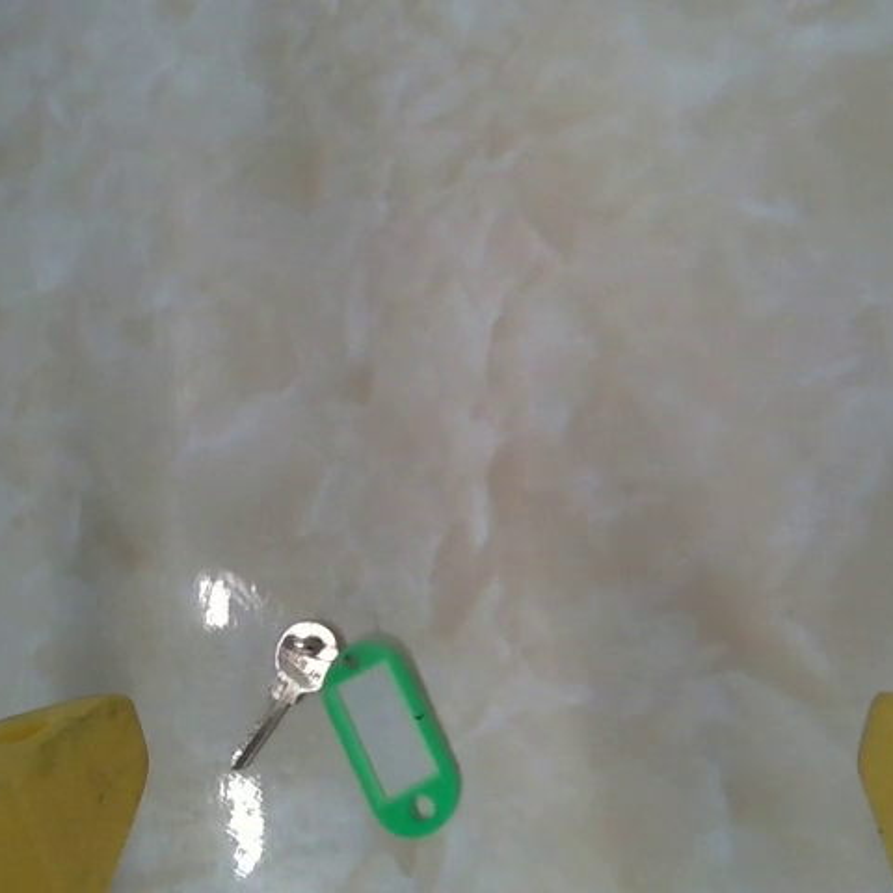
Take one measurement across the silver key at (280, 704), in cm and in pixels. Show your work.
Real size ≈ 3.9 cm
Edges: (252, 760), (321, 623)
Size in the image = √((321 − 252)² + (760 − 623)²) = 153 px
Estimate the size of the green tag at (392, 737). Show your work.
Real size ≈ 4.9 cm
Edges: (351, 647), (434, 829)
Size in the image = √((434 − 351)² + (829 − 647)²) = 200 px
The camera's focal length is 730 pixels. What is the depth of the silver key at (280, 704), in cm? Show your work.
Depth = focal length × real size ÷ size in the image = 730 × 3.9 ÷ 153 = 18.6 cm
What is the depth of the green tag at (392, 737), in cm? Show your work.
Depth = focal length × real size ÷ size in the image = 730 × 4.9 ÷ 200 = 17.9 cm
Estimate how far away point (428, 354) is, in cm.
21.0
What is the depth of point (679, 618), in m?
0.18
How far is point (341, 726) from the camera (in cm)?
18.5
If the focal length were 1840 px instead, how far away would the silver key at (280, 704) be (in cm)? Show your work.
Depth = focal length × real size ÷ size in the image = 1840 × 3.9 ÷ 153 = 46.9 cm
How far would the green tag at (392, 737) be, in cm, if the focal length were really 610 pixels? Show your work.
Depth = focal length × real size ÷ size in the image = 610 × 4.9 ÷ 200 = 14.9 cm
